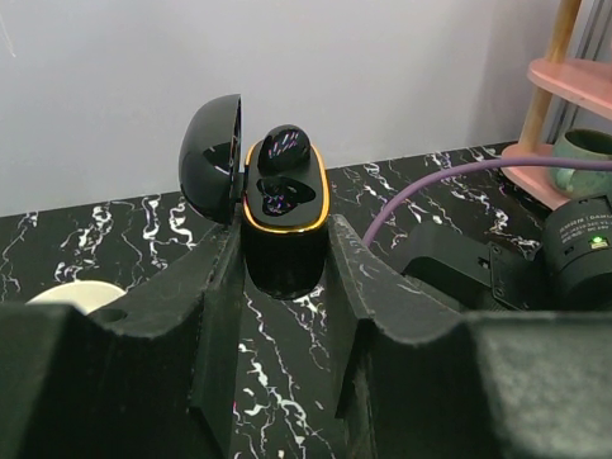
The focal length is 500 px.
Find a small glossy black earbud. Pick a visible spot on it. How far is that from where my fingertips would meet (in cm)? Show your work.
Where the fingertips would meet: pixel (284, 223), depth ≈ 14.9 cm
Small glossy black earbud: pixel (286, 147), depth ≈ 14.6 cm
Ahead = object depth - fingertip depth = 14.6 - 14.9 = -0.3 cm
Right of the fingertips ≈ 0.1 cm
Down from the fingertips ≈ -2.3 cm
Straight-line distance = sqrt(ahead^2 + right^2 + down^2) = sqrt((-0.3)^2 + 0.1^2 + (-2.3)^2) = 2.3 cm
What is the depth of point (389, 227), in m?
0.722
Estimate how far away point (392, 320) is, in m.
0.071
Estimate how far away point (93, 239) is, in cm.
67.0
